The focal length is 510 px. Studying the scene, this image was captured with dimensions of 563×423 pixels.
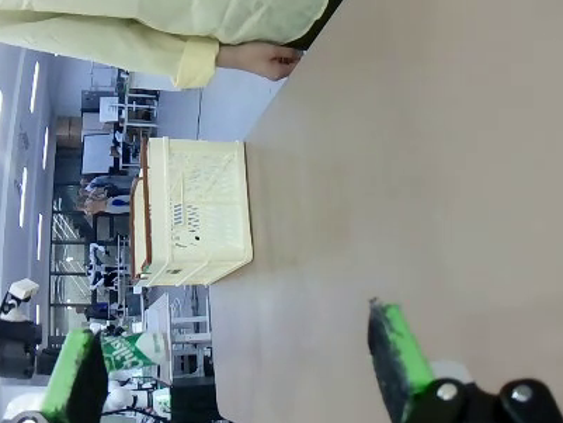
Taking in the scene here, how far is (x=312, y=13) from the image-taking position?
0.724 m

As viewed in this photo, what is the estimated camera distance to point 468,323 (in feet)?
1.373

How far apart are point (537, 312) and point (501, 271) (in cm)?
4.9

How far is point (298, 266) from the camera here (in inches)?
30.51

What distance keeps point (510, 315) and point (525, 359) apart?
0.038 meters

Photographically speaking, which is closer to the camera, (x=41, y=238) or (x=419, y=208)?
(x=419, y=208)

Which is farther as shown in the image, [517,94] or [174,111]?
[174,111]

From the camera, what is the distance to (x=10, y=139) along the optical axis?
469.8cm

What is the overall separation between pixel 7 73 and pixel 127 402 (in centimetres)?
373.6

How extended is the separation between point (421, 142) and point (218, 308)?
86.9 cm

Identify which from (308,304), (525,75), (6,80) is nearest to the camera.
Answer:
(525,75)

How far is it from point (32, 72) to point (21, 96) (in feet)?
0.926

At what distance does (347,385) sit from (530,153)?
38.7 cm

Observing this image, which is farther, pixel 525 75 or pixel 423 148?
pixel 423 148

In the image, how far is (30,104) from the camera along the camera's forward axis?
4739mm

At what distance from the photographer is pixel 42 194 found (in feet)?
15.906

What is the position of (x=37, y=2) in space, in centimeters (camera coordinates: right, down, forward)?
(-33.3, -28.7, 59.1)

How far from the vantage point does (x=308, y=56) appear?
2.411 feet

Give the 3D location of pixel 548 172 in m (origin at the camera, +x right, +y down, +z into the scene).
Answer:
(0.199, -0.027, 0.338)

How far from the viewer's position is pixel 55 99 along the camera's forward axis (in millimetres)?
4817

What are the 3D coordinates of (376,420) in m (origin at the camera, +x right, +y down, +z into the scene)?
(0.114, 0.244, 0.547)

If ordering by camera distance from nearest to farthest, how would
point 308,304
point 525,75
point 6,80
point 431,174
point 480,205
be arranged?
point 525,75, point 480,205, point 431,174, point 308,304, point 6,80

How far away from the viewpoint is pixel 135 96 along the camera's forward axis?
504.9 centimetres
